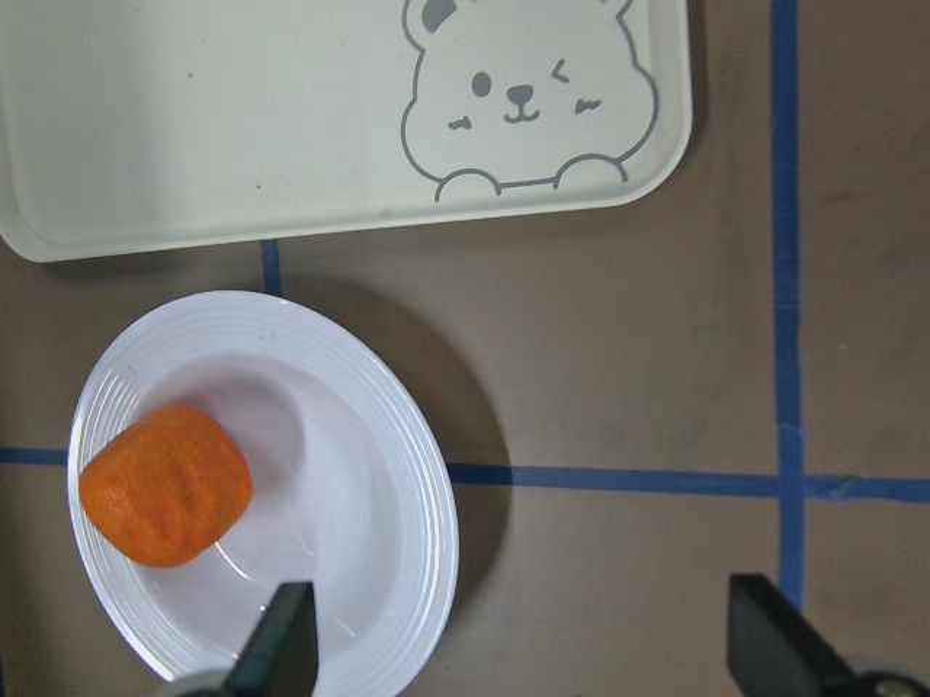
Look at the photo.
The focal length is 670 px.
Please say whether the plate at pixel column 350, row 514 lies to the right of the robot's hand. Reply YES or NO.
NO
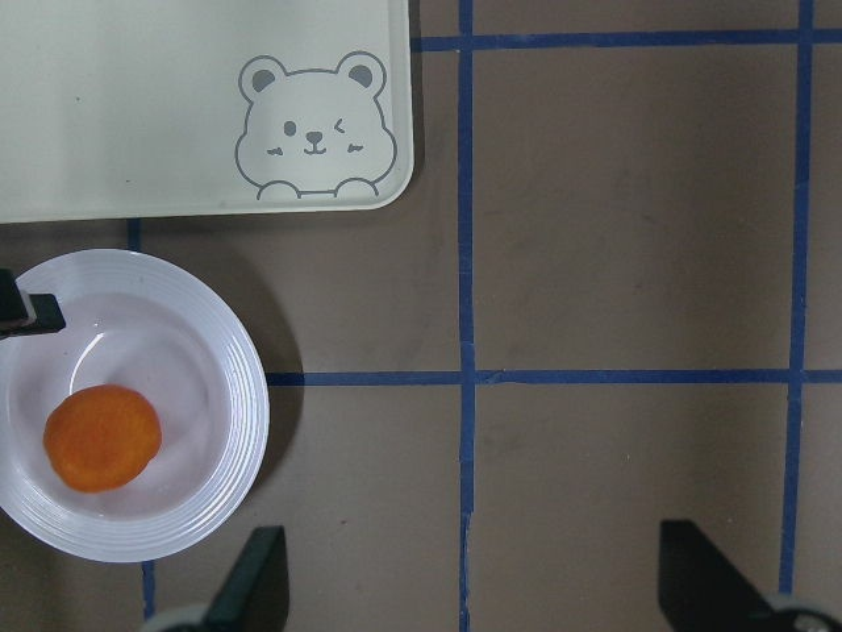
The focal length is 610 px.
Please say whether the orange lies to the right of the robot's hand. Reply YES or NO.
NO
